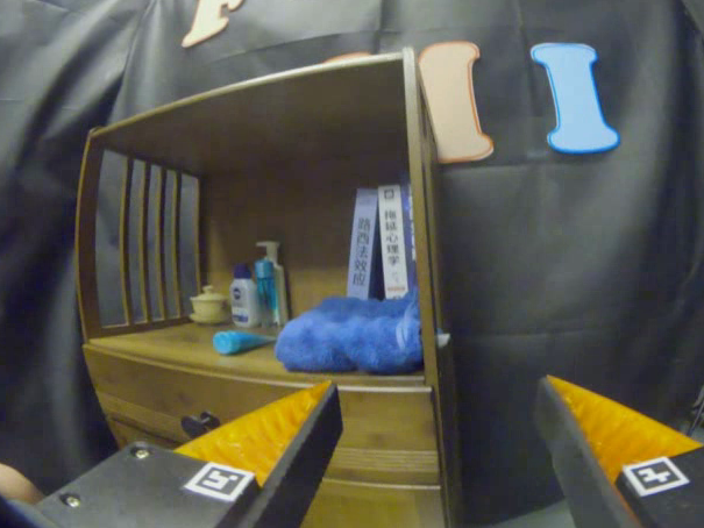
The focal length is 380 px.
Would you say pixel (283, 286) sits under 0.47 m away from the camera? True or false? False.
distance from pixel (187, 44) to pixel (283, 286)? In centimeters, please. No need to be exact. 87 cm.
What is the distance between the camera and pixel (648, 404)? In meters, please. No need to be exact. 0.64 m.
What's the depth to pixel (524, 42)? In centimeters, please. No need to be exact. 66 cm.
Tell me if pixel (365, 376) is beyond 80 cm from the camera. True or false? False.
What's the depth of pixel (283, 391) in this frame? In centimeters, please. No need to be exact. 38 cm.
